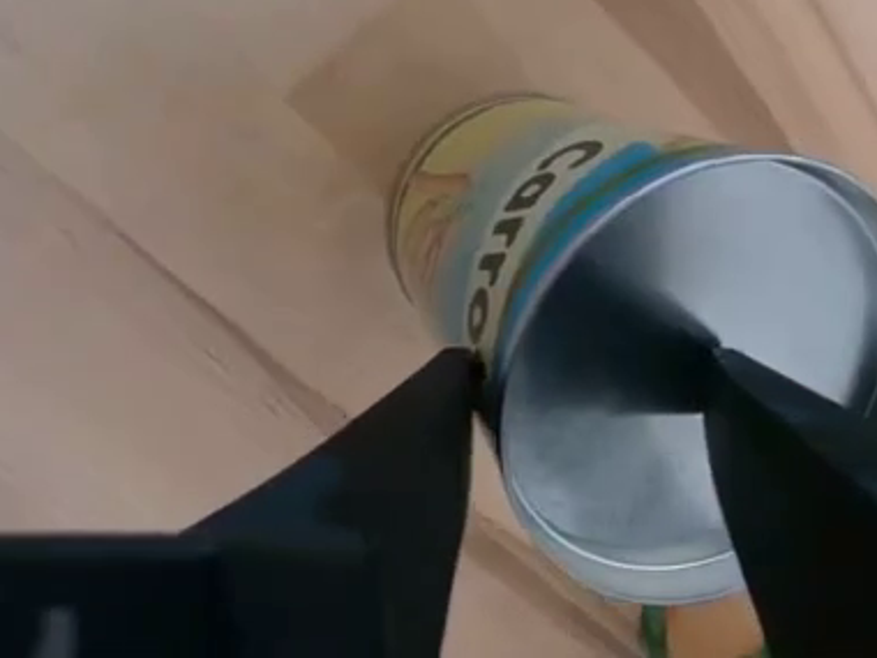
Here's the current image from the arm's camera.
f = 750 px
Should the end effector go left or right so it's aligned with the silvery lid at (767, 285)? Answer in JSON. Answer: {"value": "right"}
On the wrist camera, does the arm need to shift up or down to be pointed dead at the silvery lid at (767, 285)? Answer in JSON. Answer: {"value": "up"}
